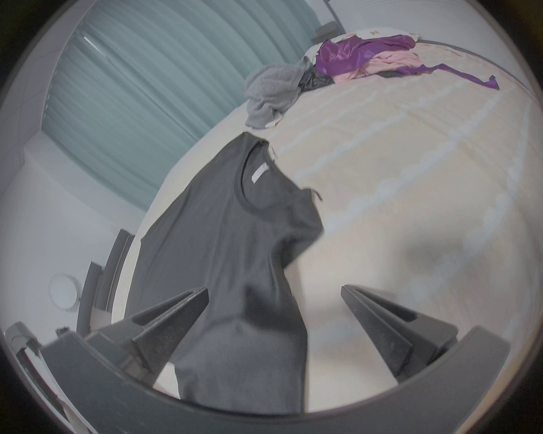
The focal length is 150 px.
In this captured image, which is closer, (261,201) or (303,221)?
(303,221)

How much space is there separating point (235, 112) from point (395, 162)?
3.451 ft

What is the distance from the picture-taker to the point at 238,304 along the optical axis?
122 mm

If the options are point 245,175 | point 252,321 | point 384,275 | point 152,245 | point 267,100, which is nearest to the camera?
point 384,275

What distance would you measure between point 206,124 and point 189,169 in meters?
1.030

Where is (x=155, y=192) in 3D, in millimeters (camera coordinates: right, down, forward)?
(-1690, -363, 1780)

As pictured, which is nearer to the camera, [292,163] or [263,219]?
[263,219]

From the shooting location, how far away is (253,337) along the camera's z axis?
0.096 meters

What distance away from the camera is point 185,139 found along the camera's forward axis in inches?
51.87

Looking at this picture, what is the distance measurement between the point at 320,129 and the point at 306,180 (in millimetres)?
104

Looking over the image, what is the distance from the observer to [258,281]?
0.125m

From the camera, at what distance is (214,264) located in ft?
0.555

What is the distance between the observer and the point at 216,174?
300 mm

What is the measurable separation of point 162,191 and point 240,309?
1.070m

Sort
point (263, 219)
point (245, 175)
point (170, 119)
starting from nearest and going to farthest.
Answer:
point (263, 219)
point (245, 175)
point (170, 119)

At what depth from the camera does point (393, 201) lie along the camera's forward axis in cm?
9.6

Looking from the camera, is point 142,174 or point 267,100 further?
point 142,174

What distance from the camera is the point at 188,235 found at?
0.245 m

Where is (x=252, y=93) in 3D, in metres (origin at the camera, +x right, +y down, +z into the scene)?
(-0.046, -0.300, 0.288)

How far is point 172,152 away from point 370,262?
1.931 meters

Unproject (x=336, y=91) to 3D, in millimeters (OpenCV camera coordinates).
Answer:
(144, -274, 242)

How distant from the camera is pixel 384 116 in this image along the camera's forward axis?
139 mm

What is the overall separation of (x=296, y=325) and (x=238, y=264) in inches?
3.29
